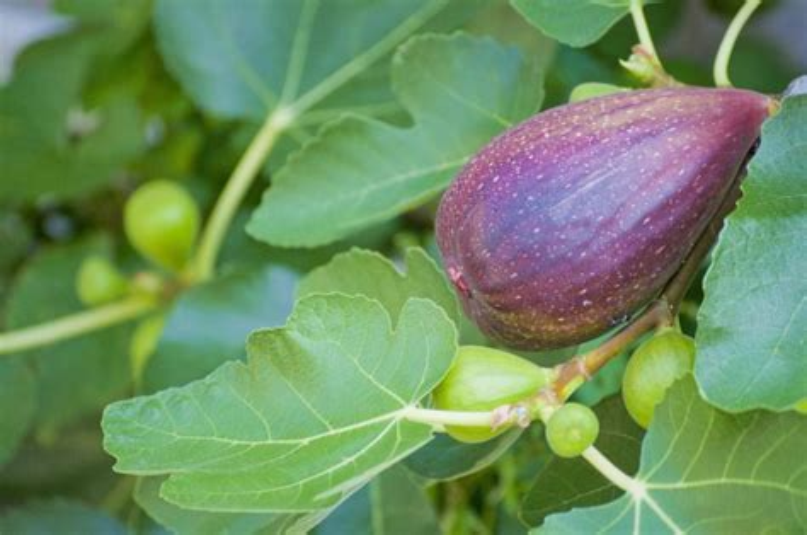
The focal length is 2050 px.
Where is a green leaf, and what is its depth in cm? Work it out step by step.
Pixel: (293, 411)
Opposite edges: (116, 469), (453, 346)
Size in the image = √((453 − 116)² + (469 − 346)²) = 359 px
True size ≈ 6.2 cm
Depth = focal length × true size / size in the image = 2050 × 6.2 / 359 = 35.4 cm
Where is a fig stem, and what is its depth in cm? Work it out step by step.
Pixel: (237, 193)
Opposite edges: (191, 278), (281, 108)
Size in the image = √((281 − 191)² + (278 − 108)²) = 192 px
True size ≈ 5.1 cm
Depth = focal length × true size / size in the image = 2050 × 5.1 / 192 = 54.5 cm
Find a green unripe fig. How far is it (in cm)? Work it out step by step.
Pixel: (486, 385)
Opposite edges: (436, 408), (537, 365)
Size in the image = √((537 − 436)² + (408 − 365)²) = 110 px
True size ≈ 1.9 cm
Depth = focal length × true size / size in the image = 2050 × 1.9 / 110 = 35.4 cm
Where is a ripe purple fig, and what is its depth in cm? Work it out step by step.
Pixel: (589, 210)
Opposite edges: (460, 295), (760, 94)
Size in the image = √((760 − 460)² + (295 − 94)²) = 361 px
True size ≈ 6.3 cm
Depth = focal length × true size / size in the image = 2050 × 6.3 / 361 = 35.8 cm
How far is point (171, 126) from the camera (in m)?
0.697
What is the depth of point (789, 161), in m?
0.349
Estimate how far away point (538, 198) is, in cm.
35.8
